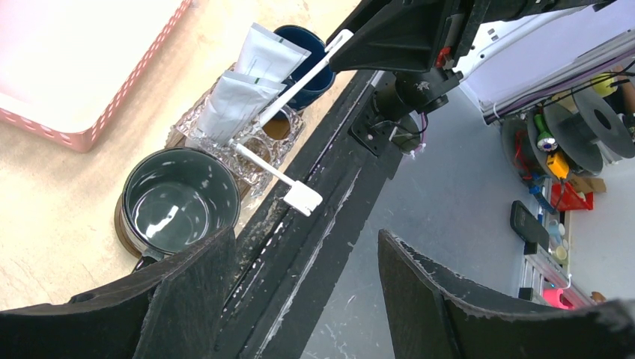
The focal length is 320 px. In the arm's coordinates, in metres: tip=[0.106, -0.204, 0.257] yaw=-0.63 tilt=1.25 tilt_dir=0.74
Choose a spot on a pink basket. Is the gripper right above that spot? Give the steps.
Pink basket: at (36, 116)
Going straight down, the gripper lands at: (193, 272)
Offset right in the image ~ -0.147 m
Offset up in the image ~ 0.103 m
Image right, in the arm's axes = (cos(yaw), sin(yaw)) = (cos(-0.63), sin(-0.63)) = (0.808, -0.589)
Image up, in the arm's axes = (-sin(yaw), cos(yaw)) = (0.589, 0.808)
Move = offset right * image right + offset up * image up = -0.147 * (0.808, -0.589) + 0.103 * (0.589, 0.808) = (-0.058, 0.170) m
Goal = tip + move = (0.106, -0.204) + (-0.058, 0.170) = (0.048, -0.034) m
Distance to move = sqrt((-0.058)**2 + 0.170**2) = 0.180 m
Lined up (within 0.02 m)? 0.180 >= 0.02, so no
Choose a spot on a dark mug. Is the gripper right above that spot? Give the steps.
Dark mug: at (181, 196)
Going straight down, the gripper lands at: (193, 272)
Offset right in the image ~ -0.029 m
Offset up in the image ~ 0.070 m
Image right, in the arm's axes = (cos(yaw), sin(yaw)) = (cos(-0.63), sin(-0.63)) = (0.808, -0.589)
Image up, in the arm's axes = (-sin(yaw), cos(yaw)) = (0.589, 0.808)
Move = offset right * image right + offset up * image up = -0.029 * (0.808, -0.589) + 0.070 * (0.589, 0.808) = (0.018, 0.074) m
Goal = tip + move = (0.106, -0.204) + (0.018, 0.074) = (0.124, -0.130) m
Distance to move = sqrt(0.018**2 + 0.074**2) = 0.076 m
Lined up (within 0.02 m)? 0.076 >= 0.02, so no
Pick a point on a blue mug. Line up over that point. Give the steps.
Blue mug: at (296, 34)
Going straight down, the gripper lands at: (193, 272)
Offset right in the image ~ 0.060 m
Offset up in the image ~ 0.274 m
Image right, in the arm's axes = (cos(yaw), sin(yaw)) = (cos(-0.63), sin(-0.63)) = (0.808, -0.589)
Image up, in the arm's axes = (-sin(yaw), cos(yaw)) = (0.589, 0.808)
Move = offset right * image right + offset up * image up = 0.060 * (0.808, -0.589) + 0.274 * (0.589, 0.808) = (0.210, 0.186) m
Goal = tip + move = (0.106, -0.204) + (0.210, 0.186) = (0.316, -0.018) m
Distance to move = sqrt(0.210**2 + 0.186**2) = 0.281 m
Lined up before moving (within 0.02 m)? 0.281 >= 0.02, so no
